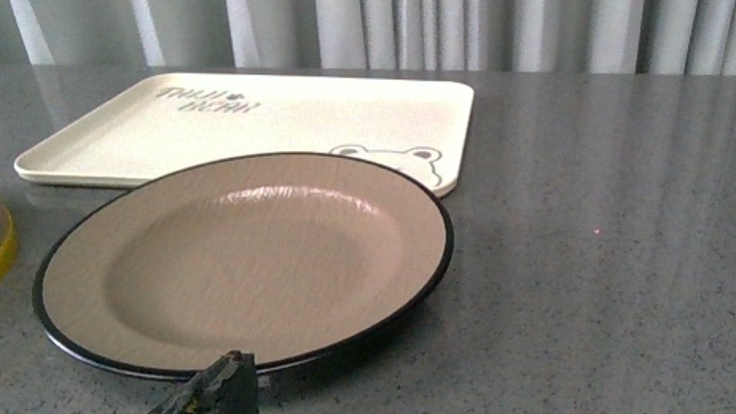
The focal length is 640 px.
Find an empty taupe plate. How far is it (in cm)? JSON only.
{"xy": [244, 257], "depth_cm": 39.0}
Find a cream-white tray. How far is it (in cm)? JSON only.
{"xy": [244, 128], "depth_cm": 62.1}
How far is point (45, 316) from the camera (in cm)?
29.8
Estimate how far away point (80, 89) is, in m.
0.72
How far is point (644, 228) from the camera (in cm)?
46.0
